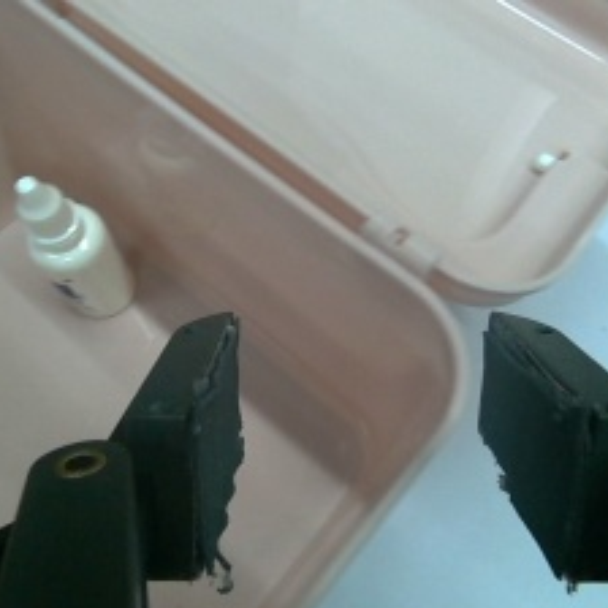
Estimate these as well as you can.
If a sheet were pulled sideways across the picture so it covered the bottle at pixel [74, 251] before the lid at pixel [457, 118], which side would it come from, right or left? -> left
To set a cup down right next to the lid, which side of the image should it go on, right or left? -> right
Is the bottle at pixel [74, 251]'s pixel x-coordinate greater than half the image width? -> no
